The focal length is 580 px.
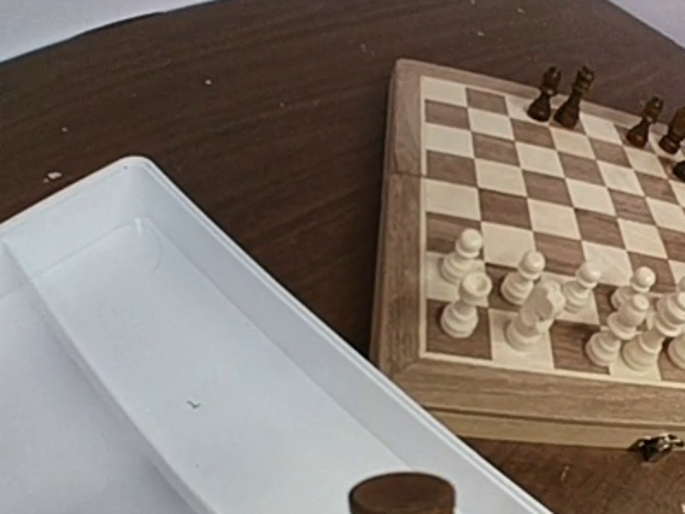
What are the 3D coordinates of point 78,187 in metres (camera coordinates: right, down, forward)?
(-0.132, -0.036, 0.269)

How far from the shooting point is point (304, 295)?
293 mm

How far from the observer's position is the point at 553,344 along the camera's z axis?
26.1 cm

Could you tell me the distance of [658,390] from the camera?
250 millimetres

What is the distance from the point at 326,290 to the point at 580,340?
0.426 ft

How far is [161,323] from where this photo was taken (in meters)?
0.267

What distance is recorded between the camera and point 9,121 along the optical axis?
14.26 inches

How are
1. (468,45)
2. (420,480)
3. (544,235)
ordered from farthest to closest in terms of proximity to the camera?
1. (468,45)
2. (544,235)
3. (420,480)

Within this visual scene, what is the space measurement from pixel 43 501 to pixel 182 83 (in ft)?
1.003

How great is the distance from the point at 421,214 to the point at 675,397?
163mm

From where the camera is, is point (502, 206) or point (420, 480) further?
point (502, 206)

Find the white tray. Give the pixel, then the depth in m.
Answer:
(180, 432), 0.232 m

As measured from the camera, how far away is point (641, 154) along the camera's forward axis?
15.35 inches

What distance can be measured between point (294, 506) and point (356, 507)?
0.156m

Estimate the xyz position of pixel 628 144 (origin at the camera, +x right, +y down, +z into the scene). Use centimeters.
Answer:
(21.4, -8.8, 39.6)

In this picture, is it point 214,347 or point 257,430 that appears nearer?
point 257,430

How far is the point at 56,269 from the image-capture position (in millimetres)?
279

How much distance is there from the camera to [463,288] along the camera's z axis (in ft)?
0.782
